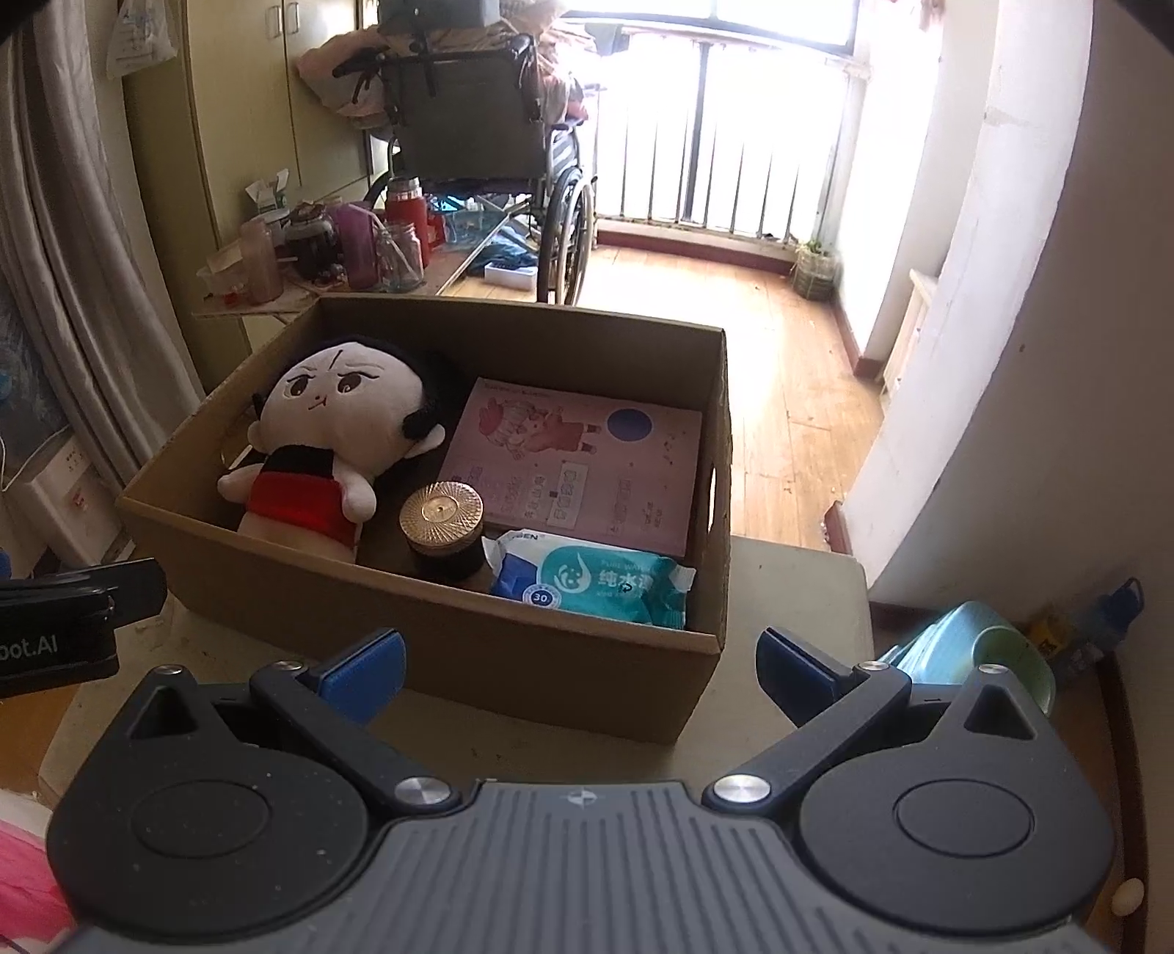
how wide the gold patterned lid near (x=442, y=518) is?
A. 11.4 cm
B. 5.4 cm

B. 5.4 cm

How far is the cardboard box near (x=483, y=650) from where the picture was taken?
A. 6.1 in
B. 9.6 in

B. 9.6 in

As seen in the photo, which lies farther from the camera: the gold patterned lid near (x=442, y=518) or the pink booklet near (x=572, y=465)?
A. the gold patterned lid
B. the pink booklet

B. the pink booklet

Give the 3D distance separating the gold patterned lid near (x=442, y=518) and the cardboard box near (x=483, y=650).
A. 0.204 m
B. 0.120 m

B. 0.120 m

